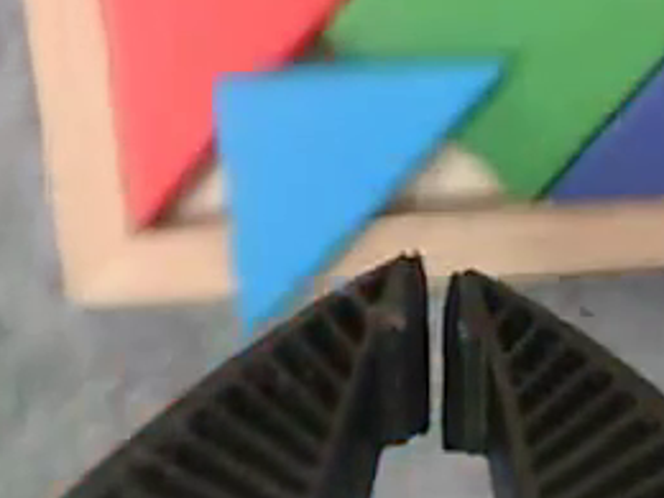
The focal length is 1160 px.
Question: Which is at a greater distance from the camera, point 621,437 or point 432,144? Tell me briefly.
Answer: The more distant is point 432,144.

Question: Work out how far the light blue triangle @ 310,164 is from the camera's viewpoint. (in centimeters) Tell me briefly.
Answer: Around 15 centimeters.

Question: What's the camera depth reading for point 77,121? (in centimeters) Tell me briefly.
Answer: I'd estimate 16 centimeters.

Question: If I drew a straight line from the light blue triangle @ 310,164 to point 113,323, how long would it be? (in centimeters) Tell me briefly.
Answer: Just about 4 centimeters.

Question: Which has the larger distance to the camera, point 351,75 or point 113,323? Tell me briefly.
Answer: My answer is point 113,323.

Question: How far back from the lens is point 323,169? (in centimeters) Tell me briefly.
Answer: Close to 15 centimeters.

